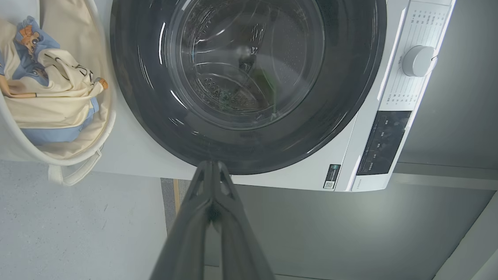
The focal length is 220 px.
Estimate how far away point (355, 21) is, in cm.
36.8
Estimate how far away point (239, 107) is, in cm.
49.0
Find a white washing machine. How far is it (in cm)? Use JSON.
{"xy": [273, 77], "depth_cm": 45.7}
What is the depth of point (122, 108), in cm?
50.5
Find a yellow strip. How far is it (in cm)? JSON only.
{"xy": [176, 192], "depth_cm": 142.2}
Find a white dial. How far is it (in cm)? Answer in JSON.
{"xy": [420, 58], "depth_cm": 38.4}
